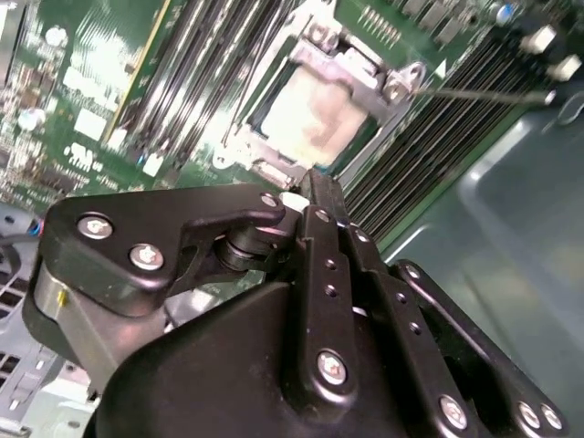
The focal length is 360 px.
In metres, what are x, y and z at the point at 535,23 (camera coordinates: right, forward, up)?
(0.105, 0.154, 0.083)

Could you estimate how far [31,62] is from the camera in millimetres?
172

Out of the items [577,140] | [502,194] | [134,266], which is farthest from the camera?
[502,194]

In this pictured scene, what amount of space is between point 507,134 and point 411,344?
0.166m

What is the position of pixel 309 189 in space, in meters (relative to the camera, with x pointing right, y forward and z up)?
(0.008, 0.151, 0.011)

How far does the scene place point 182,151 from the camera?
19.5 cm

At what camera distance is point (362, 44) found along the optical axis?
168 mm

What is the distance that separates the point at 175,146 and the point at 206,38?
5.7 centimetres

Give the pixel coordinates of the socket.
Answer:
[310,65]

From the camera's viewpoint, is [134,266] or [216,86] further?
[216,86]

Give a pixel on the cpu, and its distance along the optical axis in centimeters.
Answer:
[315, 117], 18.2 centimeters

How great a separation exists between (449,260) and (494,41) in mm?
109

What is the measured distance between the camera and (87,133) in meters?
0.191

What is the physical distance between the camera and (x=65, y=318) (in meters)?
0.074

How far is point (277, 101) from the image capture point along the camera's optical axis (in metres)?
0.178

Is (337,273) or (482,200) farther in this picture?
(482,200)

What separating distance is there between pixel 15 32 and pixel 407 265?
197 millimetres

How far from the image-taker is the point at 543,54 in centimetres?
16.2

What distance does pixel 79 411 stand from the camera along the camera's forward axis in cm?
18.8
